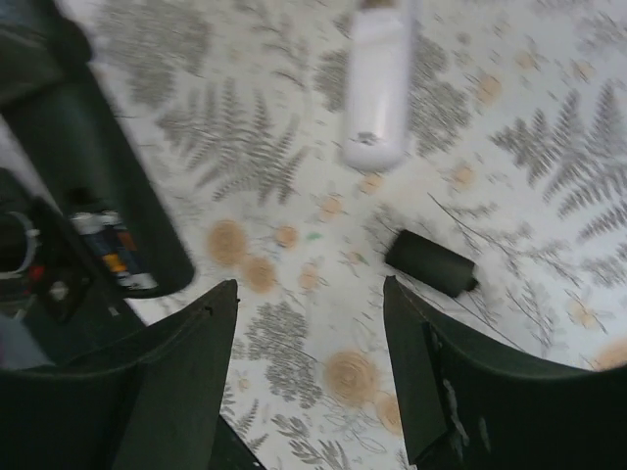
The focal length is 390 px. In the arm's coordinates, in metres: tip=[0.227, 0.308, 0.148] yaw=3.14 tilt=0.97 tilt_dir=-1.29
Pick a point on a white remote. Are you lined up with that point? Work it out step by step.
White remote: pixel (382, 29)
Going straight down, the gripper lands at: (385, 274)
Gap right in the image: about 0.006 m
Gap up in the image: about 0.162 m
Image right, in the arm's axes = (cos(yaw), sin(yaw)) = (cos(3.14), sin(3.14)) = (-1.000, 0.002)
Image up, in the arm's axes = (-sin(yaw), cos(yaw)) = (-0.002, -1.000)
Move = gap right * image right + gap up * image up = 0.006 * (-1.000, 0.002) + 0.162 * (-0.002, -1.000) = (-0.006, -0.162) m
Target = tip + move = (0.227, 0.308) + (-0.006, -0.162) = (0.221, 0.146) m
Length of the move = sqrt((-0.006)^2 + (-0.162)^2) = 0.162 m
Lined up (within 0.02 m)? 0.162 >= 0.02, so no
